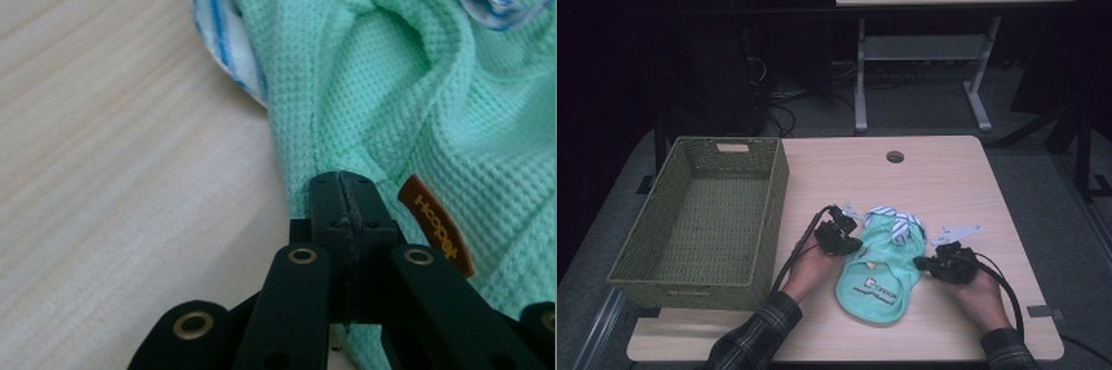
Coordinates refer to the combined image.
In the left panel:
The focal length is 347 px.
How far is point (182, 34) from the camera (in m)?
0.134
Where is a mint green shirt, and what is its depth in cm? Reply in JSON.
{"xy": [481, 124], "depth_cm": 10.8}
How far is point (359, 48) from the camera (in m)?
0.117
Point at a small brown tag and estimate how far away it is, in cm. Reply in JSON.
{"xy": [436, 226], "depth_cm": 9.3}
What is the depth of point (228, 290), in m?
0.106
